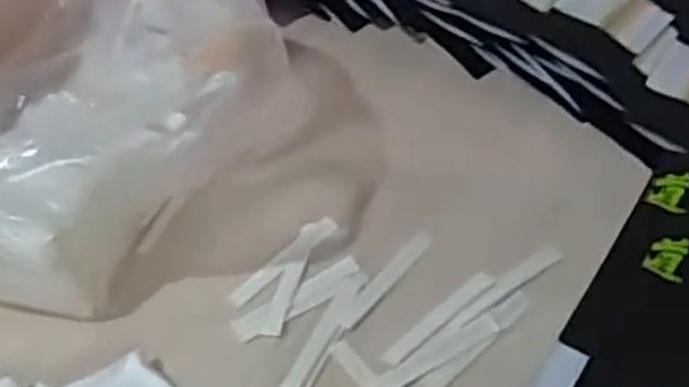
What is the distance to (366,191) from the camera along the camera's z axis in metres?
0.599

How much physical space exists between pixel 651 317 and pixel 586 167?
0.126 m

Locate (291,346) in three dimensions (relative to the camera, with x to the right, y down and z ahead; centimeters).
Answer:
(-3.3, 9.5, 50.7)

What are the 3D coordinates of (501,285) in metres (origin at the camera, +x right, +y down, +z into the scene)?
(0.098, 0.058, 0.519)

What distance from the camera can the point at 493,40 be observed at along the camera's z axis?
2.110 feet

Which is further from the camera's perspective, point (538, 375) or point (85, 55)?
point (85, 55)

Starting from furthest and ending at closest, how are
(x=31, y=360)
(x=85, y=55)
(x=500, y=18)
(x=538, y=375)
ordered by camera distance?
1. (x=500, y=18)
2. (x=85, y=55)
3. (x=31, y=360)
4. (x=538, y=375)

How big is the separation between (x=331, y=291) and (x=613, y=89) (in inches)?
10.09

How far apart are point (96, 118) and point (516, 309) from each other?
30.0 cm

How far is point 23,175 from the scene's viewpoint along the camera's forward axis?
19.43 inches

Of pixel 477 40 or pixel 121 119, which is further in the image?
pixel 477 40

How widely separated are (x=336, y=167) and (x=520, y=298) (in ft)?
0.549

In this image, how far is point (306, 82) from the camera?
0.639m

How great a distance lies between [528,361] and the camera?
1.586 feet

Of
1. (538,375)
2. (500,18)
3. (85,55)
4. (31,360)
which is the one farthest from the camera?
(500,18)

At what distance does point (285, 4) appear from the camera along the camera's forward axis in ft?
2.373

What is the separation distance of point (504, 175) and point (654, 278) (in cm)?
13.0

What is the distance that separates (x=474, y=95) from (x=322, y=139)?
0.126 metres

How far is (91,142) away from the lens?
539 millimetres

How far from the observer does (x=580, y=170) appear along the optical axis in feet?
1.896

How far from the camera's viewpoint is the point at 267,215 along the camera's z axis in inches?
23.71

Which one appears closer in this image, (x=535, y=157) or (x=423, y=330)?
(x=423, y=330)

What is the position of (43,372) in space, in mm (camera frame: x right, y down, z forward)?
(-195, 116, 522)
